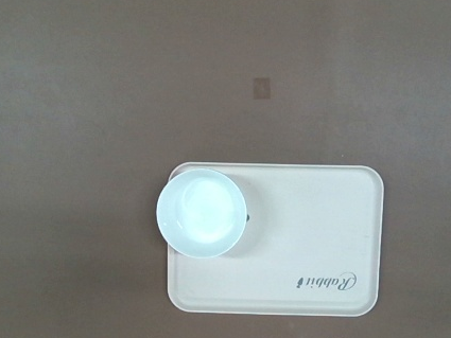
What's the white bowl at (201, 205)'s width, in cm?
12.0 centimeters.
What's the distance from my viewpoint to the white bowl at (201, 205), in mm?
580 millimeters.
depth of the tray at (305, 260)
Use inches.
23.6 inches.
